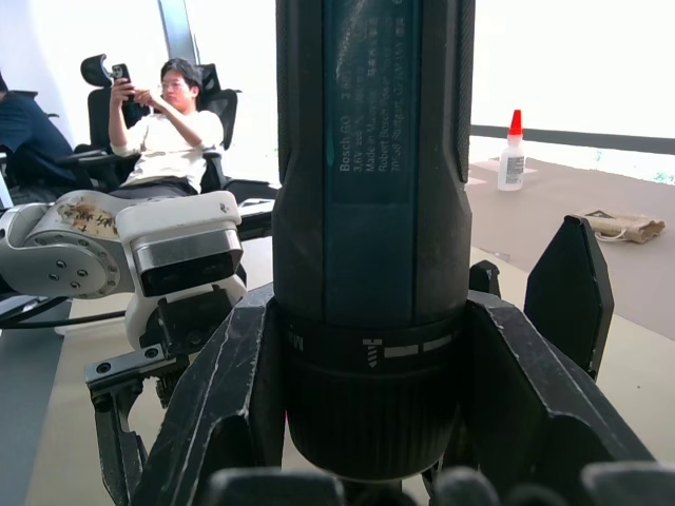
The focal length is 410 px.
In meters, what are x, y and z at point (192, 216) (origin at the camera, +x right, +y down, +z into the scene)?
(-0.058, -0.013, 0.160)

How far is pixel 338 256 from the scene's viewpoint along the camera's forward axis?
0.227 feet

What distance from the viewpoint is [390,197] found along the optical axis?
0.07 m

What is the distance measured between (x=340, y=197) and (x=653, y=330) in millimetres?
330

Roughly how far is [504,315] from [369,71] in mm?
47

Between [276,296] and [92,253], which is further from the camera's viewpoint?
[92,253]

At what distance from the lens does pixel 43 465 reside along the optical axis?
220 millimetres

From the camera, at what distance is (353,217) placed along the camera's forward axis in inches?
2.67

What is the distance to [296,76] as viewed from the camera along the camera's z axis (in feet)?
0.22

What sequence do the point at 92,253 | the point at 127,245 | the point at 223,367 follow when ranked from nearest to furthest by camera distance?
the point at 223,367
the point at 127,245
the point at 92,253

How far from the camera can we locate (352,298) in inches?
2.74

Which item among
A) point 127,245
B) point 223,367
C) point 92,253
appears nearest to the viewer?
point 223,367

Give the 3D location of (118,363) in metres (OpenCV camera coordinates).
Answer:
(-0.088, 0.045, 0.161)

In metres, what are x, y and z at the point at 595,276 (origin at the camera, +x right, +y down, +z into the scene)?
(0.071, 0.008, 0.116)

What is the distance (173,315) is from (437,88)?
14.2 centimetres

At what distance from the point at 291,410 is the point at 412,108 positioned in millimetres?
61

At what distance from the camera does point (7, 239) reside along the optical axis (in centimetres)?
22.1

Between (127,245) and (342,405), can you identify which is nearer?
(342,405)

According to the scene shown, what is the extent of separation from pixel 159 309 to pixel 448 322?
132 mm

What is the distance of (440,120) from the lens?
2.62 inches

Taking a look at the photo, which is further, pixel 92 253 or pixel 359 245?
pixel 92 253

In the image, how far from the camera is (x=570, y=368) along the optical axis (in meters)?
0.06

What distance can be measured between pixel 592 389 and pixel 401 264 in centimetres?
3.4
